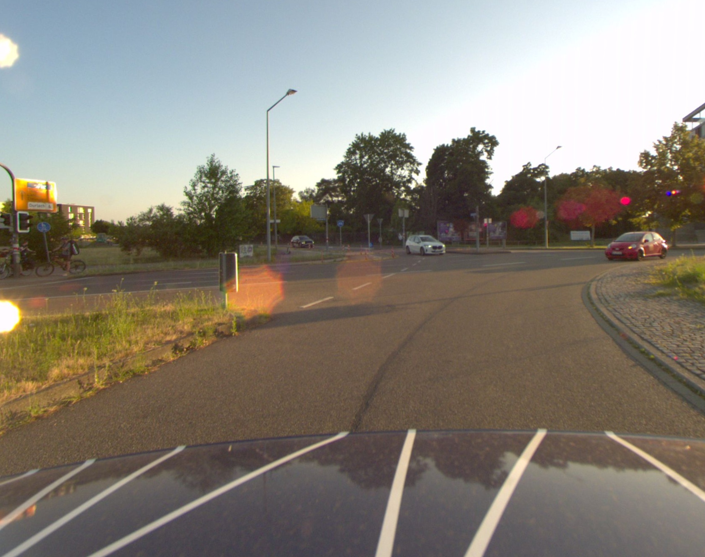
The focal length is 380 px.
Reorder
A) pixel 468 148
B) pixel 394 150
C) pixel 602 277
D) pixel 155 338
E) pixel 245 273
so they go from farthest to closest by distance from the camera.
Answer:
pixel 394 150, pixel 468 148, pixel 245 273, pixel 602 277, pixel 155 338

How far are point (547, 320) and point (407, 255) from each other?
23.3 m

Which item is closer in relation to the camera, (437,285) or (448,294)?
(448,294)

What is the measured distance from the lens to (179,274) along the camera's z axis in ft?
66.8

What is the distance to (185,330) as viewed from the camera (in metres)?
6.82

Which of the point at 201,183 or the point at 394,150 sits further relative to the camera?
the point at 394,150

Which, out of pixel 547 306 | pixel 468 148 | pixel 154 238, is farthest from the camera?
pixel 468 148

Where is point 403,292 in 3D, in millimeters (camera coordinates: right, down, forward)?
(1543, 392, 11122)

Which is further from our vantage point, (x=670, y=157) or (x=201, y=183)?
(x=670, y=157)

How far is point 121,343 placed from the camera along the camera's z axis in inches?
237

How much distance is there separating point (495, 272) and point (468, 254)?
47.4ft

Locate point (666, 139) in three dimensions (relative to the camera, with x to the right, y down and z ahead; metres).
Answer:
(33.05, -14.40, 34.57)

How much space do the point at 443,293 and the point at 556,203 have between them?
207 feet

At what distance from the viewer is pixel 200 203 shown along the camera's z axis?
29.5m

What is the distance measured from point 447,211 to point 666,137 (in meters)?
25.8

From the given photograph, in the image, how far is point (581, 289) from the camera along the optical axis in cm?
971

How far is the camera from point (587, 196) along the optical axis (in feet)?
121

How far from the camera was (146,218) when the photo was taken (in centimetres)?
2880

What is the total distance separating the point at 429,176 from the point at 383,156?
10869mm

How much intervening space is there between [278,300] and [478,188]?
4002 centimetres

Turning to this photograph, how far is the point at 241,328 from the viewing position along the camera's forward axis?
712cm

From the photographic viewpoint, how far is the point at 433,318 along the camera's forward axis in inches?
298

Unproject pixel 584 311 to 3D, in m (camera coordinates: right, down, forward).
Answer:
(4.72, 0.69, 7.26)
